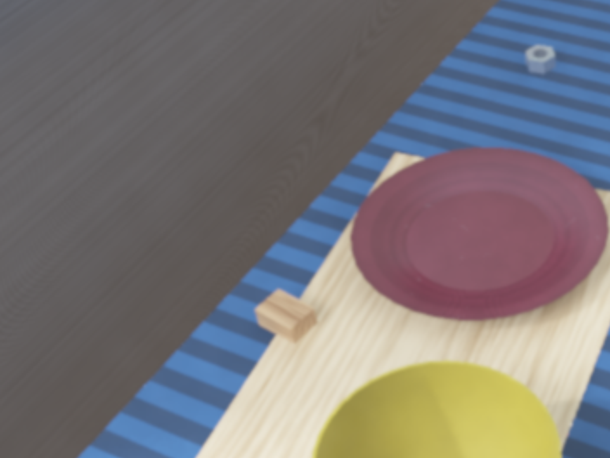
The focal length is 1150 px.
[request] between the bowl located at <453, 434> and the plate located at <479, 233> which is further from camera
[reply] That would be the plate.
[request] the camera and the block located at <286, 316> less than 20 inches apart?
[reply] Nope
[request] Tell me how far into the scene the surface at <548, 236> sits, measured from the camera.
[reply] 44.7 inches, roughly.
